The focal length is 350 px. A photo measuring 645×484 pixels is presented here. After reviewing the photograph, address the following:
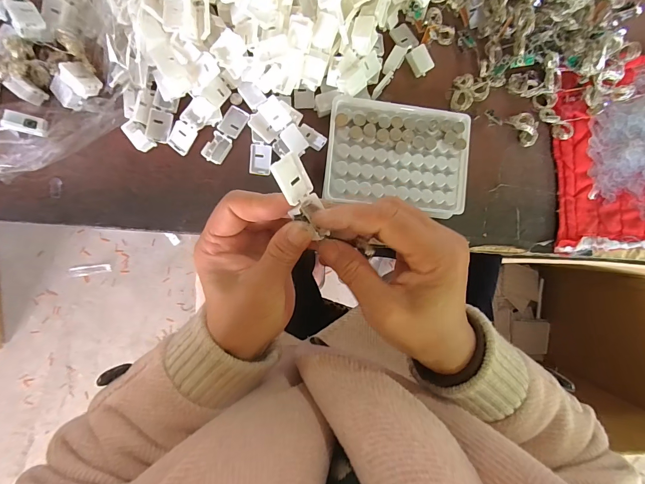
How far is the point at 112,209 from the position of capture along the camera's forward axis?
32.5cm

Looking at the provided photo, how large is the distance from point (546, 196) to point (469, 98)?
13.4 centimetres

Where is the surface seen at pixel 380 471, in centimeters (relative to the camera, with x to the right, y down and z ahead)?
(3.0, 11.6, 18.3)

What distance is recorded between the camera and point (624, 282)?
794 mm

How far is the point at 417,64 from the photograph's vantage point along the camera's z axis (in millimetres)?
336

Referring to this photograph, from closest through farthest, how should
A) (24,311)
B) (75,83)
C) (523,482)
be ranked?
(523,482), (75,83), (24,311)

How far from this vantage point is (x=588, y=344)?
36.56 inches

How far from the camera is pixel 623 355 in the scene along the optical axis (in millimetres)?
827

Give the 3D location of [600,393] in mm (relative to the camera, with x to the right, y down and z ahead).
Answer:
(732, 396, 909)

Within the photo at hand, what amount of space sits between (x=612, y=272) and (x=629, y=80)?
636 mm

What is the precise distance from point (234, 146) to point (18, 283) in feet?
3.342

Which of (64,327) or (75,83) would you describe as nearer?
(75,83)

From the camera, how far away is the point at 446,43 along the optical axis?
0.349m

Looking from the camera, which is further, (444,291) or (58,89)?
(58,89)

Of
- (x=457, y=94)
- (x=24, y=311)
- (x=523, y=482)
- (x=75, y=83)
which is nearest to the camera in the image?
(x=523, y=482)

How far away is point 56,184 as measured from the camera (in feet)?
1.061

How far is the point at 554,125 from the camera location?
1.162ft

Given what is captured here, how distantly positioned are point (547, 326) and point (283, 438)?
1102mm

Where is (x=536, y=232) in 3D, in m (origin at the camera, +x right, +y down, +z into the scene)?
(0.226, -0.011, 0.359)

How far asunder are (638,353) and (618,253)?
63.3 cm

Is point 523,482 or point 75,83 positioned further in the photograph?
point 75,83

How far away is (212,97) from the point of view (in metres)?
0.309

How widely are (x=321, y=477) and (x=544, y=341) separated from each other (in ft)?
3.679
